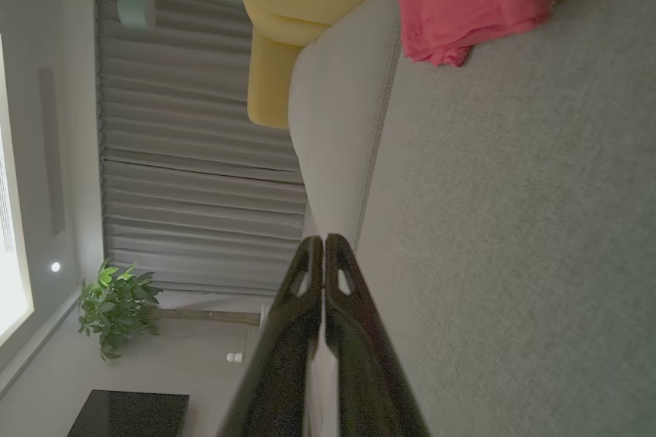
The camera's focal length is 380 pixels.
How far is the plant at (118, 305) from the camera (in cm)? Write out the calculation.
Actual size ≈ 70.7 cm
Edge pixels: (115, 358), (120, 273)
Apparent size = √((120 - 115)² + (358 - 273)²) = 85 px
Depth = focal length · actual size / apparent size = 380 · 70.7 / 85 = 316.1 cm
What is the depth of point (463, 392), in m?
0.200
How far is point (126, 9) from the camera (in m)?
2.732
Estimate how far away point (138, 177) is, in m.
3.681
